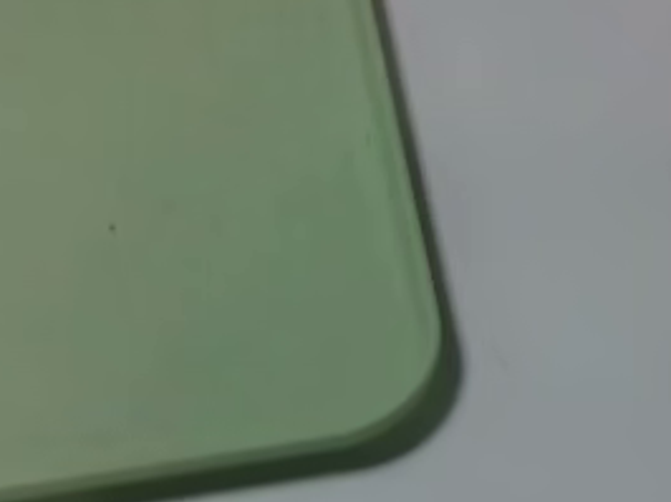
Depth of the spot at (230, 296) from the viewer? A rough figure will do.

Estimated at 15 inches.

I need the actual distance from the spot at (230, 460) to the spot at (235, 256), not the on-screen one. A rough figure will do.

About 2 inches apart.

How much distance separates the camera from the spot at (140, 427)? A rough figure will do.

Close to 14 inches.

How far away does the spot at (245, 384) sit from the point where this was shot? A rough figure will do.

The camera is 14 inches from the spot at (245, 384).

